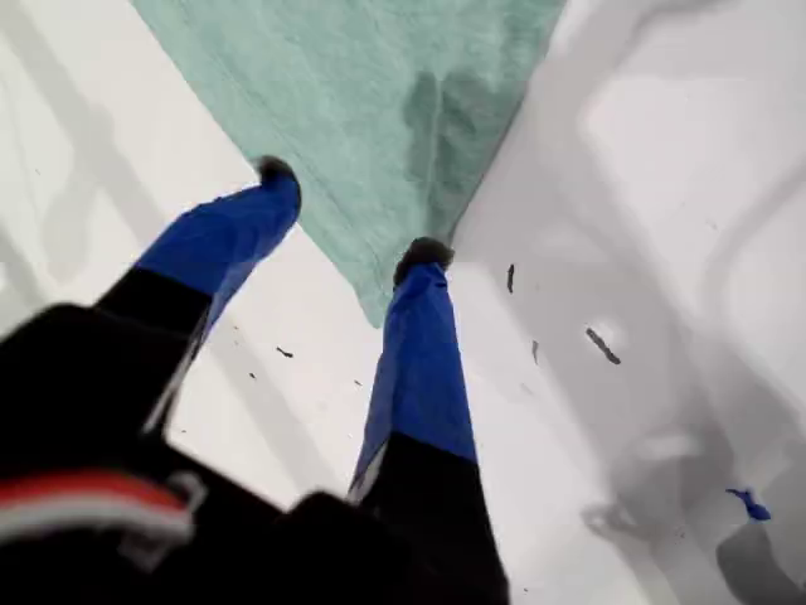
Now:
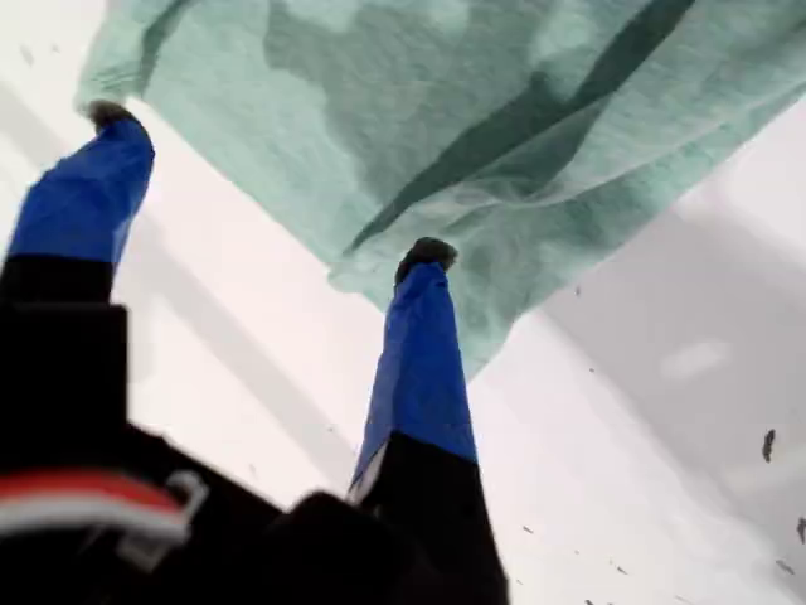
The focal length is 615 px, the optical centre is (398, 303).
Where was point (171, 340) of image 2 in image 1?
[107, 225]
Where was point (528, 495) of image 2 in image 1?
[376, 353]
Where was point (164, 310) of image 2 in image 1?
[105, 195]
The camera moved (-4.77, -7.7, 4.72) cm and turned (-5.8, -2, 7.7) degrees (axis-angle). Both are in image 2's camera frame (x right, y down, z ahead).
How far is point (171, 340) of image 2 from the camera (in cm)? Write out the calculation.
Match in image 1: (107, 225)
Lens distortion: small
Corrected for the turn = (107, 225) rotated by (5.8, 2, -7.7) degrees = (117, 201)
Shift in y = 201 - 340 = -139 px
Pixels from centre = 201 - 303 = -102 px
Depth = (focal length · move down - pixels from centre · move ahead) / shift = (615 · (-7.7) - (-102) · 4.72) / (-139) = (-4735.5 - (-481.44)) / (-139) = -4254.06 / (-139) = 30.6 cm
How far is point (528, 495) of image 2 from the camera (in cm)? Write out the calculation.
Match in image 1: (376, 353)
Lens distortion: small
Corrected for the turn = (376, 353) rotated by (5.8, 2, -7.7) degrees = (400, 292)
Shift in y = 292 - 495 = -203 px
Pixels from centre = 292 - 303 = -11 px
Depth = (focal length · move down - pixels from centre · move ahead) / shift = (615 · (-7.7) - (-11) · 4.72) / (-203) = (-4735.5 - (-51.92)) / (-203) = -4683.58 / (-203) = 23.1 cm
